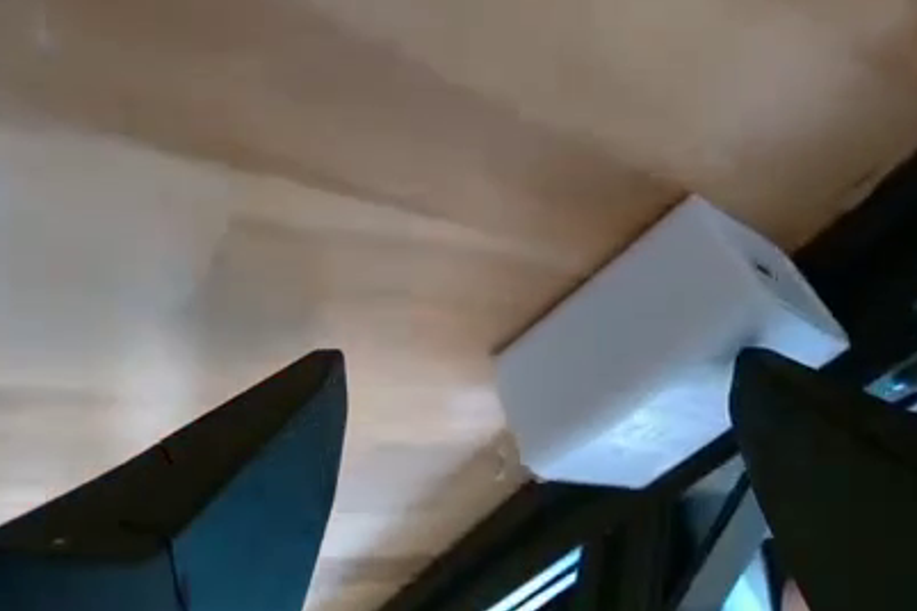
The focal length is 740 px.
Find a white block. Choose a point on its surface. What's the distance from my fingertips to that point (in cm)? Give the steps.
Where the fingertips would meet: pixel (553, 384), depth ≈ 10.9 cm
White block: pixel (617, 370), depth ≈ 11.2 cm
Ahead = object depth - fingertip depth = 11.2 - 10.9 = 0.3 cm
Right of the fingertips ≈ 1.0 cm
Down from the fingertips ≈ -0.1 cm
Straight-line distance = √(ahead² + right² + down²) = √(0.3² + 1.0² + (-0.1)²) = 1.0 cm
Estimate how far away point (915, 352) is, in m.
0.126
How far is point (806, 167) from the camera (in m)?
0.122
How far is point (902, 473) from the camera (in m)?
0.070
